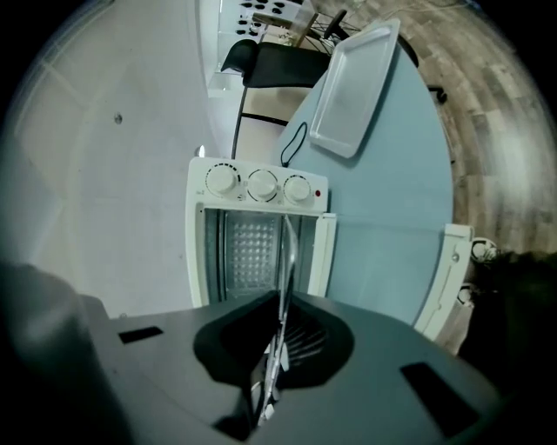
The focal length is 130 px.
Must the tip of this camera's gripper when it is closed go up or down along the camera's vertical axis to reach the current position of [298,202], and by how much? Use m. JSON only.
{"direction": "up", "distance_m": 0.093}

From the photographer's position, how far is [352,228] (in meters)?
0.215

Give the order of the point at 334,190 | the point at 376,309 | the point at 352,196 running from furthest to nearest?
1. the point at 334,190
2. the point at 352,196
3. the point at 376,309

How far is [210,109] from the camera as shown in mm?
2738

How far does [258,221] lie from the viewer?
466 mm

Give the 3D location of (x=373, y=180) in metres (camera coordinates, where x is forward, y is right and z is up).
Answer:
(0.175, 0.147, 0.071)

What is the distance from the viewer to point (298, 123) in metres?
0.454

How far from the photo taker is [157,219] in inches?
114.93

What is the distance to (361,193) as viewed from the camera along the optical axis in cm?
19.8

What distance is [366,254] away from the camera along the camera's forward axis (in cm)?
18.2

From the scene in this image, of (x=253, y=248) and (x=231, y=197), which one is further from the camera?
(x=253, y=248)

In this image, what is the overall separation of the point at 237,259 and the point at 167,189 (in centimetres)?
448.0

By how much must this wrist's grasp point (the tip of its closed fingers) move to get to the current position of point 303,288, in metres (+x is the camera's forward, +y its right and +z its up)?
(0.228, 0.071, -0.121)

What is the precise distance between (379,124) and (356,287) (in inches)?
10.75

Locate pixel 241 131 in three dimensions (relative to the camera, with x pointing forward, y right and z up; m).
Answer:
(0.753, -0.256, 0.627)

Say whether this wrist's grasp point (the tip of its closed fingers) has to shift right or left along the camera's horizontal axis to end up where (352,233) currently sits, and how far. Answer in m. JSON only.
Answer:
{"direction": "right", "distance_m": 0.134}

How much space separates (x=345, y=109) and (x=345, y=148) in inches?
4.25

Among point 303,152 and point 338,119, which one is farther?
point 303,152

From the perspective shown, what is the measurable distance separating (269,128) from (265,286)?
38.72 inches

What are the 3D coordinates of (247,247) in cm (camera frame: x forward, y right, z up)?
(46.5, -11.7, -8.1)

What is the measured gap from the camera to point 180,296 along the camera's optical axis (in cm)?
309.1

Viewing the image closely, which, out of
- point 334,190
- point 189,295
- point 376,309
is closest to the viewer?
point 376,309

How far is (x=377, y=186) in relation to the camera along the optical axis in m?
0.170

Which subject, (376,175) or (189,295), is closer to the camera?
(376,175)

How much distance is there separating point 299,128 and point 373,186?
1.346ft

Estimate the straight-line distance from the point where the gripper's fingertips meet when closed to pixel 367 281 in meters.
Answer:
0.161

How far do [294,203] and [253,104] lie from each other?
3.276 ft
